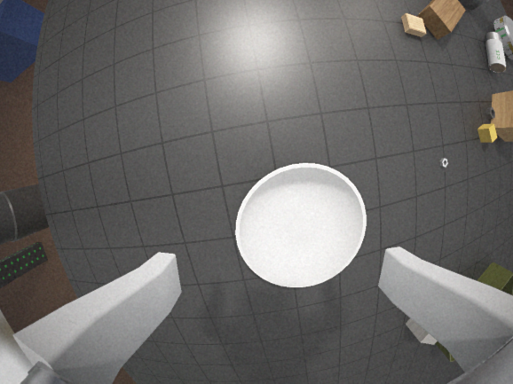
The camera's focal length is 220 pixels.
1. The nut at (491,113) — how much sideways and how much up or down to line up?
Jog 0.328 m to the right and 0.124 m up.
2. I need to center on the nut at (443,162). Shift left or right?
The answer is right.
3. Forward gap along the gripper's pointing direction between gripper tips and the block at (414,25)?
Still 0.108 m.
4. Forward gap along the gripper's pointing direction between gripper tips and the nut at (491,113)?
Around 0.115 m to go.
